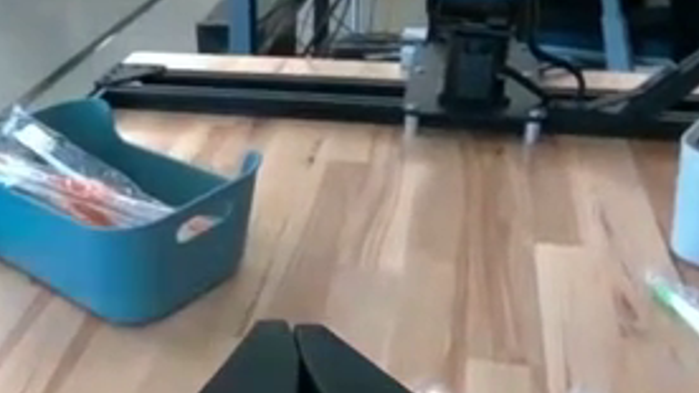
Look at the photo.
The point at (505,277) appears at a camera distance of 56.8cm.
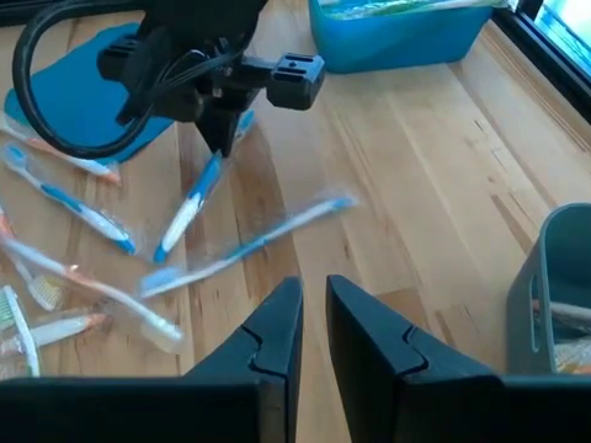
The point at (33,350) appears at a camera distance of 26.6cm.
